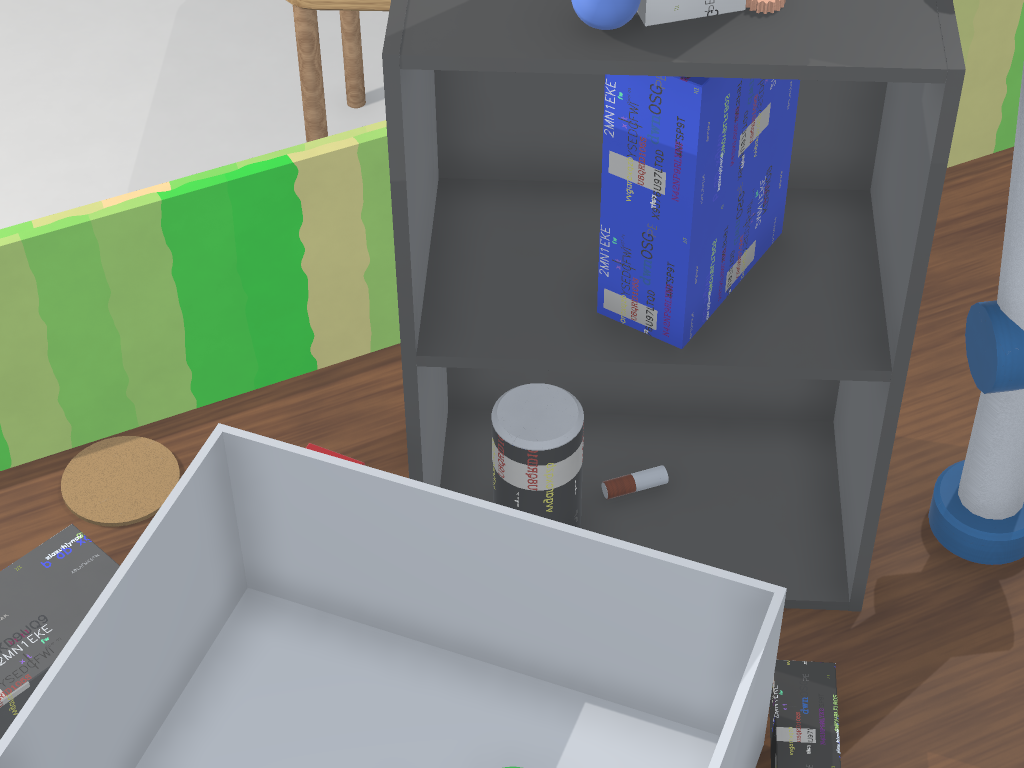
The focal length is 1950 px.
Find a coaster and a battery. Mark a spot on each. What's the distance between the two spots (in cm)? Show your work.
Coaster: at (119, 480), depth ≈ 151.7 cm
Battery: at (635, 482), depth ≈ 148.8 cm
Offset in the image plane ≈ 39.9 cm
Depth offset = 151.7 − 148.8 = 2.9 cm
Straight-line distance = √(offset in the image plane² + depth offset²) = √(39.9² + 2.9²) = 40.0 cm
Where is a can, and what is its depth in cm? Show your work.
Pixel: (539, 452)
Opposite edges: (492, 453), (582, 456)
Apparent size = √((582 − 492)² + (456 − 453)²) = 90 px
Actual size ≈ 6.4 cm
Depth = focal length × actual size ÷ apparent size = 1950 × 6.4 ÷ 90 = 138.7 cm
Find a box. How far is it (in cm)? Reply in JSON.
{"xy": [688, 194], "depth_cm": 117.9}
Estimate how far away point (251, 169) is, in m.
1.577
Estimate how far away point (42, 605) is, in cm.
134.9
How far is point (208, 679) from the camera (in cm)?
138.3
